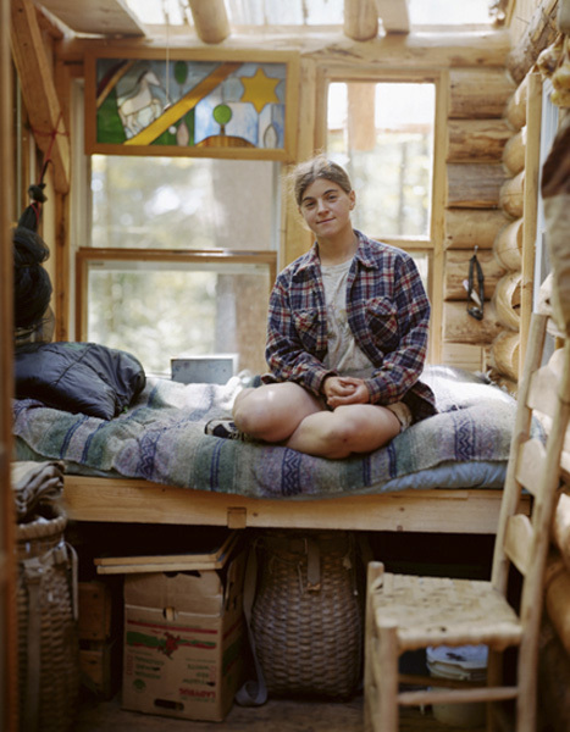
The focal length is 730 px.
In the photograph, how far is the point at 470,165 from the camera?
4.24 metres

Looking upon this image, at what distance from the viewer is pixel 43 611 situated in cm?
209

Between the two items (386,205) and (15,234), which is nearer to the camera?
(15,234)

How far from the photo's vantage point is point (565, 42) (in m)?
2.37

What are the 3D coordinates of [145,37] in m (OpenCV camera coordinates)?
(-0.80, -1.90, 4.19)

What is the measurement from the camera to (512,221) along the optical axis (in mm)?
4109

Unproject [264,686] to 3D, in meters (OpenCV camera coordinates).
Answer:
(-0.07, 1.11, 2.52)

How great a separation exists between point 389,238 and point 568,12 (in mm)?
2059

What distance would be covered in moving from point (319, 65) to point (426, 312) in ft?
7.25

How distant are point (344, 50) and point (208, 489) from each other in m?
2.90

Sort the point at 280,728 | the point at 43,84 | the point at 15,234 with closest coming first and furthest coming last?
the point at 280,728 → the point at 15,234 → the point at 43,84

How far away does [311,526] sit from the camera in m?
2.51

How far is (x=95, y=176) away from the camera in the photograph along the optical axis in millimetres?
4453

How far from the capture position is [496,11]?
4.13 m

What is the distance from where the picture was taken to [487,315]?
13.9 ft

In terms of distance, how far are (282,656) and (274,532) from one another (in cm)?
42

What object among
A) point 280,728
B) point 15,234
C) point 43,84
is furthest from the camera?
point 43,84

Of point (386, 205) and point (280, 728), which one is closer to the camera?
point (280, 728)

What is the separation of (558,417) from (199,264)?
9.74 ft

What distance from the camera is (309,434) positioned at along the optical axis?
8.05 feet

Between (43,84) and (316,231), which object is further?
(43,84)

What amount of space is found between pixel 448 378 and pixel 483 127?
4.99 ft

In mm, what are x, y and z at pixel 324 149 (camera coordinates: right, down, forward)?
(226, -1255, 4211)
